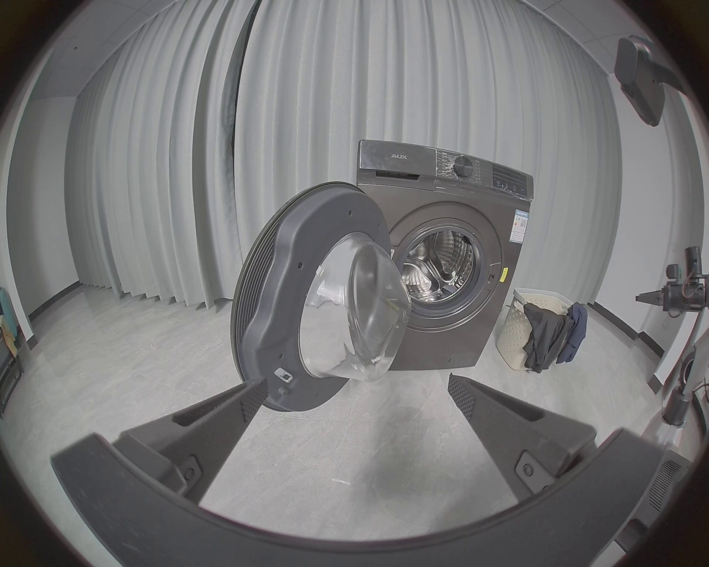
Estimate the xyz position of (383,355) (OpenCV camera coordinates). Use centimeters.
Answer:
(4.8, 11.9, 30.3)

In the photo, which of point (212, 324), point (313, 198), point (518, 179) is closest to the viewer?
point (313, 198)

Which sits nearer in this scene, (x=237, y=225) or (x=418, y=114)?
(x=418, y=114)

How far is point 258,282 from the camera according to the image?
214 mm

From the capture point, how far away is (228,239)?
1.017m

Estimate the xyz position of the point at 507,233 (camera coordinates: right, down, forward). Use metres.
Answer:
(0.506, -0.165, 0.521)

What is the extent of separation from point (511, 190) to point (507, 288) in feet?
1.154

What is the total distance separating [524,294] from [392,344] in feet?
3.132

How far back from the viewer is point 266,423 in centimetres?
53.1

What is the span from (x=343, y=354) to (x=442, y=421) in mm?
595

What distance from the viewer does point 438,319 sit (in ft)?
2.161

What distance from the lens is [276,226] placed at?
0.706 ft

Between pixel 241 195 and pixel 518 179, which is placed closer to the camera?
pixel 518 179

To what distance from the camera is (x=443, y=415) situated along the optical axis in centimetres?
58.4

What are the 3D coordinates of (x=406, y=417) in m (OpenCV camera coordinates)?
(0.188, 0.479, 0.587)

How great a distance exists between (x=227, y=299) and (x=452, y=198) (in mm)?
1491

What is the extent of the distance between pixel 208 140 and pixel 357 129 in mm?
848

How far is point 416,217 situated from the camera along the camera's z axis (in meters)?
0.528

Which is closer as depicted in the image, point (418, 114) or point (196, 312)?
point (418, 114)

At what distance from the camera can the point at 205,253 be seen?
969mm

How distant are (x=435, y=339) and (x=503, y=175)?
2.028 feet

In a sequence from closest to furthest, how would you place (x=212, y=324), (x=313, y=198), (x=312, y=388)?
(x=313, y=198), (x=312, y=388), (x=212, y=324)

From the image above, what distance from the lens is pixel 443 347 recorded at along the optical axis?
2.342 feet
